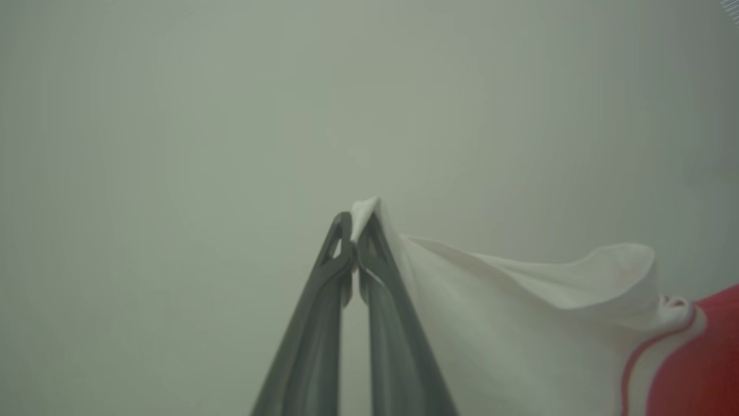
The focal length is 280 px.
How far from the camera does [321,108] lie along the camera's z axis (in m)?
0.42

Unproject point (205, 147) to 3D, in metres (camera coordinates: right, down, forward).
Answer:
(-0.232, -0.073, 0.401)

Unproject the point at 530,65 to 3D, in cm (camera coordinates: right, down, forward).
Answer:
(25.2, -20.6, 43.5)

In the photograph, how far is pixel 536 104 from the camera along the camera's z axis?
42.7 centimetres

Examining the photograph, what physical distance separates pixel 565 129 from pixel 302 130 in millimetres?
396

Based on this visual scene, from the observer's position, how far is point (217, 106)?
41.0 centimetres

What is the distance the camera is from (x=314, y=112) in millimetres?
420

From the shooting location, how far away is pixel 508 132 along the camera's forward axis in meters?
0.43

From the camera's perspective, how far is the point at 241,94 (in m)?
0.41

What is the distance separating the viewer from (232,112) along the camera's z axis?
411 mm

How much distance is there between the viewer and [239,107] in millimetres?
413

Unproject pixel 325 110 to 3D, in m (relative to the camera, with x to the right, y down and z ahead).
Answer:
(-0.064, -0.130, 0.422)

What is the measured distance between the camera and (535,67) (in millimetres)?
435
